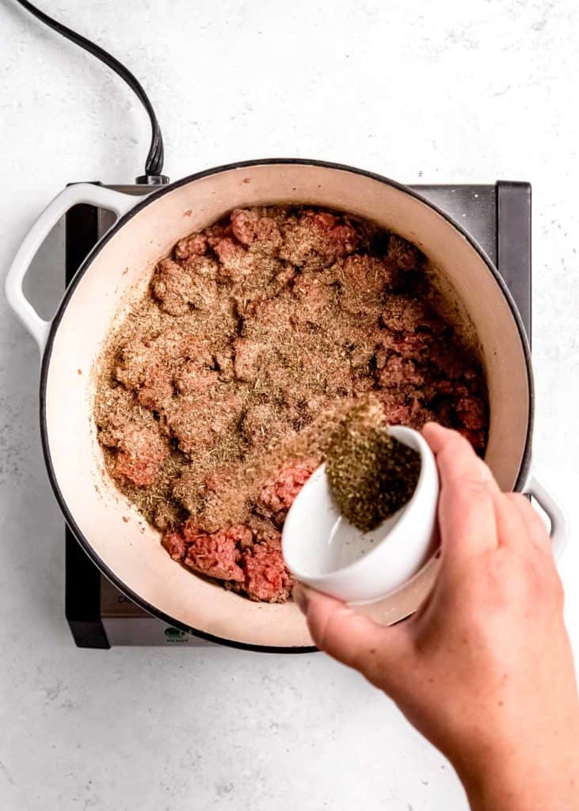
From the look of it, the dutch oven handle at [38, 238] is 69.9 centimetres from the camera.
From the look of it, the browned meat at [270, 377] is 76.6 centimetres from the camera.
From the look of it, the pot rim at [100, 247] is 69.4 centimetres from the camera.
From the look of it, the spot at [561, 307] is 83.7 centimetres from the camera.
From the look of it, the spot at [173, 663] is 83.5 centimetres from the camera.
From the look of it, the spot at [266, 336] is 76.6 centimetres from the camera.
Going straight from the browned meat at [270, 377] to the pot rim at [100, 247] covers 13.9 centimetres.
From where the picture was taken, the spot at [332, 386] is about 75.9 centimetres away.
